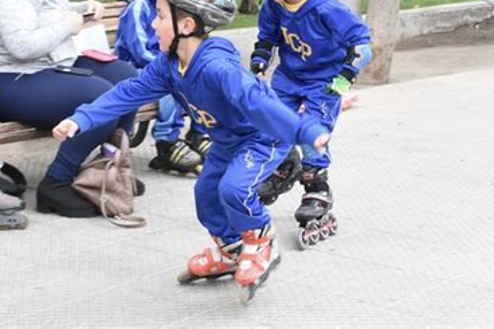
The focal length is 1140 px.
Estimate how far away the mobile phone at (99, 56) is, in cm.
646.9
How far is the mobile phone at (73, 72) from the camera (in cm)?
597.7
